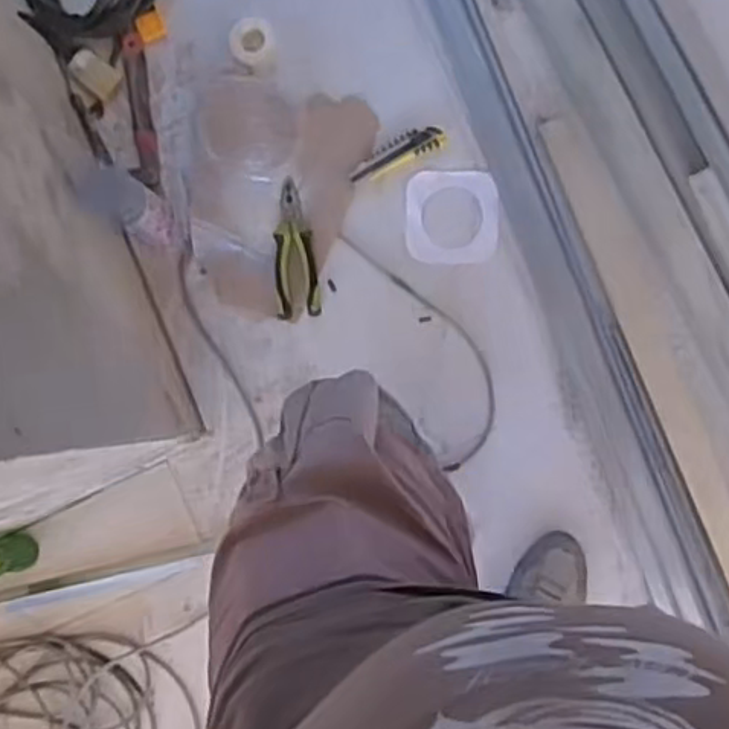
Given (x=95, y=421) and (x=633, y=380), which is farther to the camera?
(x=633, y=380)

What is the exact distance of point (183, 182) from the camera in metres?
1.406

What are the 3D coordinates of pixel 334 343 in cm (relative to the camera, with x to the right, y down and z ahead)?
(-4.3, -2.9, 137.9)

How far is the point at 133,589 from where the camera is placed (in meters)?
1.388

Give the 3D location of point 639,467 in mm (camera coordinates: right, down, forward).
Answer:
(386, 145, 1317)

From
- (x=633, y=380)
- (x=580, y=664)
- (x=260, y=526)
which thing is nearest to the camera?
(x=580, y=664)

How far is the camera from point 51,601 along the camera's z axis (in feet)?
4.627

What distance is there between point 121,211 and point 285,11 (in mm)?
379

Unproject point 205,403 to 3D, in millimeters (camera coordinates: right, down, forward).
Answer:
(-236, 58, 1402)

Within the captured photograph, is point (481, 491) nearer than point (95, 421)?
No

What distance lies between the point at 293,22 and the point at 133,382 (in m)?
0.592

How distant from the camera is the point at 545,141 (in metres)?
1.347

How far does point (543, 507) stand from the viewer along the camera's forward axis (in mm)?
1368

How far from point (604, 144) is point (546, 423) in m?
0.395

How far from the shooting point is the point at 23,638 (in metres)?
1.390

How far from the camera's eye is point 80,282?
1.153m

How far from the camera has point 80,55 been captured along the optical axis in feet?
4.756

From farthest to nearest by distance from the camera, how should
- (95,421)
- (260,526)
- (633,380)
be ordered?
(633,380), (95,421), (260,526)

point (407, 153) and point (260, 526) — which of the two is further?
point (407, 153)

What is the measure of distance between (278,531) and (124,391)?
0.551 m

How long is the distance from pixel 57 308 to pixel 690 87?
89.4 cm

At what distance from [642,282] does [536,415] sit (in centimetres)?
23.8

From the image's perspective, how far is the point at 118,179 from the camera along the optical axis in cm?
138.3
